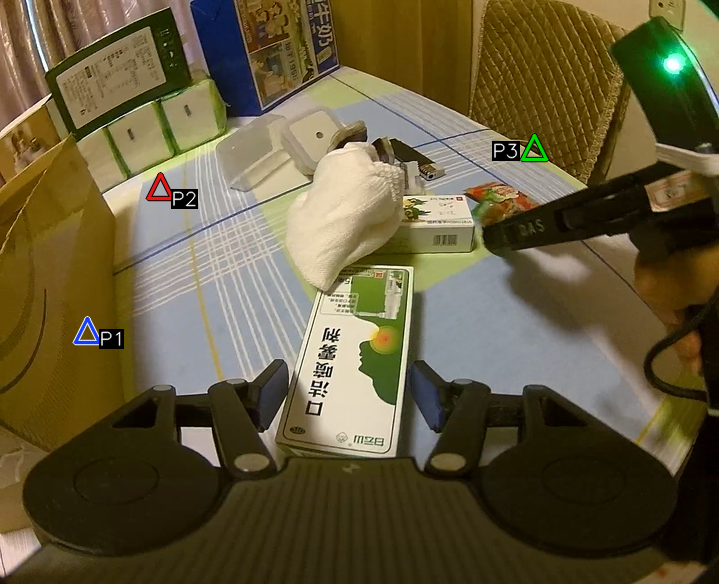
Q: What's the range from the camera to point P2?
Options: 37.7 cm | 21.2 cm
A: 37.7 cm
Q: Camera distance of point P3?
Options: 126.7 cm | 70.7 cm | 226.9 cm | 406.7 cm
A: 70.7 cm
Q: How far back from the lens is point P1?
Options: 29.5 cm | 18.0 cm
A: 18.0 cm
